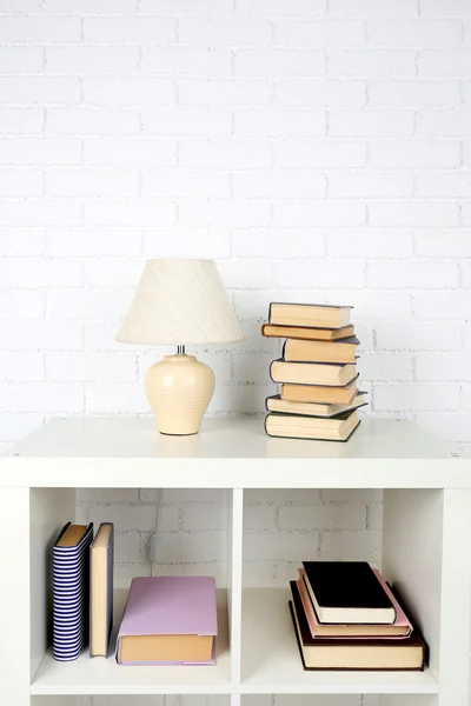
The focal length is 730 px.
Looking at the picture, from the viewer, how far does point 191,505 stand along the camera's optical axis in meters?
1.90

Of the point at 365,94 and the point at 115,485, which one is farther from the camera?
the point at 365,94

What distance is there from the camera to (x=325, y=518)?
1915 millimetres

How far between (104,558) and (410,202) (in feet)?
3.73

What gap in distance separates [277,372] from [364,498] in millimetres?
533

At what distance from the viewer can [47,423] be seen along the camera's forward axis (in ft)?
5.77

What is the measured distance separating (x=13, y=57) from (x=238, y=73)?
1.84ft

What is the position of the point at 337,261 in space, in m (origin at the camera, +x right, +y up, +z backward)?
(0.26, 0.23, -1.87)

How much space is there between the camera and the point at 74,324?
1858 millimetres

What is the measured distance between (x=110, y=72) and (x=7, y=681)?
4.62ft

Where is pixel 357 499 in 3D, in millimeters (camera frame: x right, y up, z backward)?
(319, -384, -1911)

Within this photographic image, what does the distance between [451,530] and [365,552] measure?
558 mm

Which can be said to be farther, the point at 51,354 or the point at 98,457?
the point at 51,354

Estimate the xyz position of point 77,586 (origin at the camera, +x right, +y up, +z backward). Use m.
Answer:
(-0.32, -0.47, -1.47)

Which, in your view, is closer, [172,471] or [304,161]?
[172,471]

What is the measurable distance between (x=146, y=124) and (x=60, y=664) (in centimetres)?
126

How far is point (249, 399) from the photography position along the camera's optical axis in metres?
1.89

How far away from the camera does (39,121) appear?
1.83 metres

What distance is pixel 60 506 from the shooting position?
1.66 m

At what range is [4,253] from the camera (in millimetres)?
1836

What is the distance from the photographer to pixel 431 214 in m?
1.86
